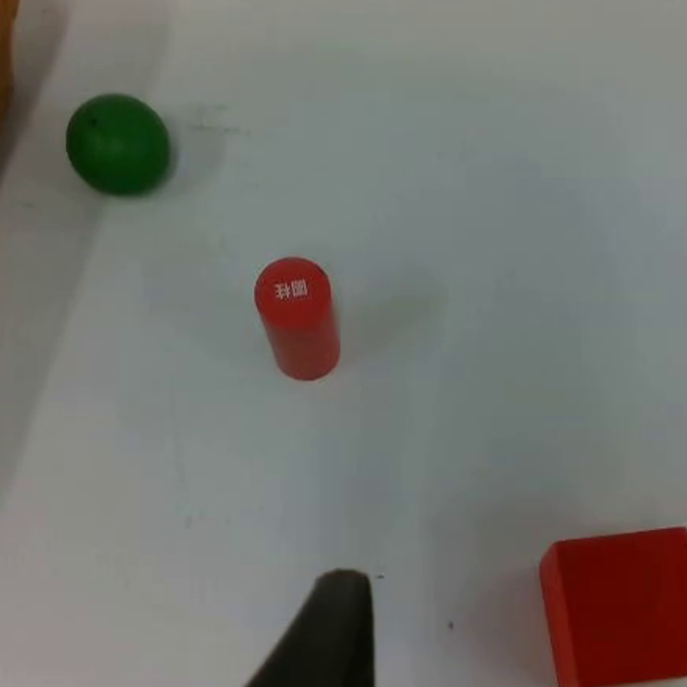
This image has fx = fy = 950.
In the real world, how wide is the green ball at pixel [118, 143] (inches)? About 1.8 in.
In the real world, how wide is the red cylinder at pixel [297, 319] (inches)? About 1.0 in.
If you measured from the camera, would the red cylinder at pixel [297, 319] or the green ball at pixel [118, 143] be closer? The red cylinder.
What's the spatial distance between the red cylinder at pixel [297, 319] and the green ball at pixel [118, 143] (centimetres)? About 13.1 cm.
